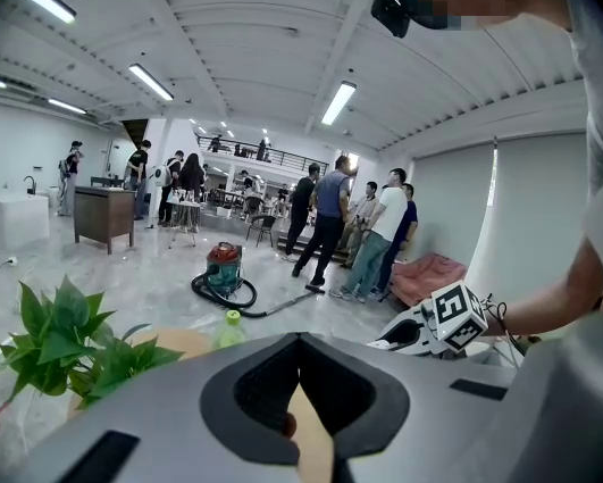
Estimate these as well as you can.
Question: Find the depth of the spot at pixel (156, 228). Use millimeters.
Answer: About 2754 millimeters.

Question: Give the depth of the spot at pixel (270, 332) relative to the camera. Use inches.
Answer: It's 47.4 inches away.

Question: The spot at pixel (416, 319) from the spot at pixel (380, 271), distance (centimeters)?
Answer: Just about 237.2 centimeters.

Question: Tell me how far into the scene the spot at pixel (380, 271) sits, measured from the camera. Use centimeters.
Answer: Close to 242.0 centimeters.

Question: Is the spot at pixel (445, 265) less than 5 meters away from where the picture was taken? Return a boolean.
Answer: True

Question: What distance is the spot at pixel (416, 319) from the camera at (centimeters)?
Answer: 27.5 centimeters, roughly.

